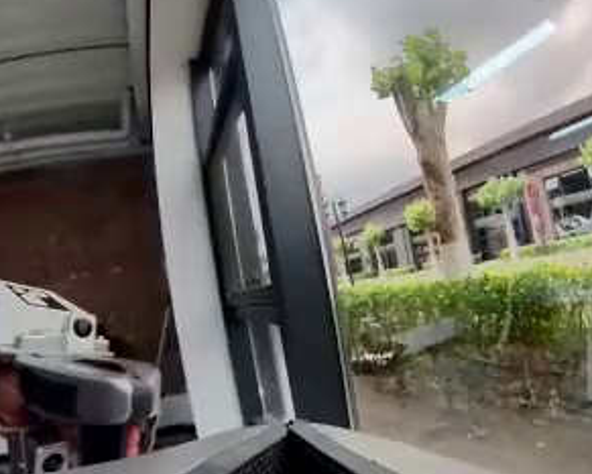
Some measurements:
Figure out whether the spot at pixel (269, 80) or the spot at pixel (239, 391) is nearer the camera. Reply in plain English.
It looks like the spot at pixel (269, 80) is nearer.
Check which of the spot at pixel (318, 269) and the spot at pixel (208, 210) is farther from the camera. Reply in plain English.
The spot at pixel (208, 210) is further away.
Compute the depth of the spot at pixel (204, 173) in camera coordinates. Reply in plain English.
Looks like 1.42 m.
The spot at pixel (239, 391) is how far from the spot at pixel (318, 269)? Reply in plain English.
0.93 m
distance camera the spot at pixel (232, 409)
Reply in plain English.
The camera is 1.18 m from the spot at pixel (232, 409).
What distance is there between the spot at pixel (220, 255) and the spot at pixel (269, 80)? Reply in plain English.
Straight line: 0.86 m.
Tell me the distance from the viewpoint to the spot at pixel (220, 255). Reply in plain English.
Somewhere near 1.33 m.
